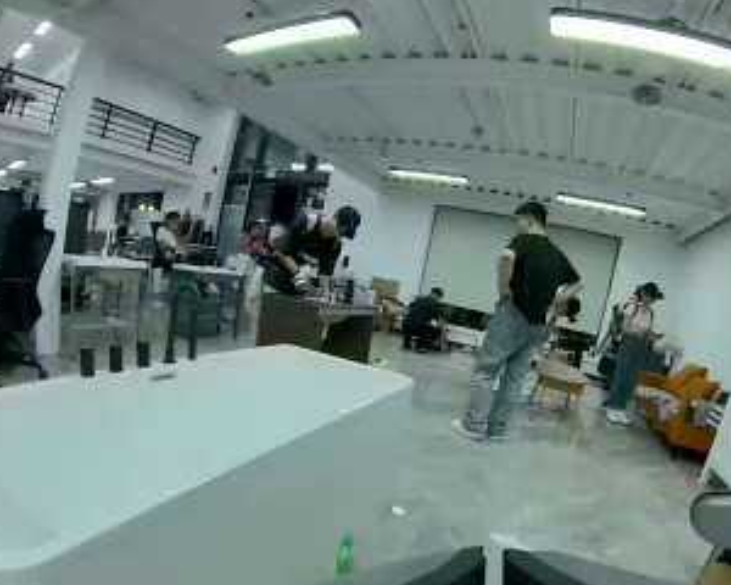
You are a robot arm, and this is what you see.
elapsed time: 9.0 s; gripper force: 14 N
Which is at less depth: the bottle at <344, 552> or the point at <600, 447>? Return JSON. -> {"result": "bottle at <344, 552>"}
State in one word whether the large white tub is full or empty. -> Empty
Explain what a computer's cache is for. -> A cache keeps frequently used data close at hand so that it can be accessed faster.
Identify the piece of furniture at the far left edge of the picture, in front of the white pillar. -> It is a black office chair.
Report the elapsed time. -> 9.0 s
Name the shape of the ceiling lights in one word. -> Rectangular
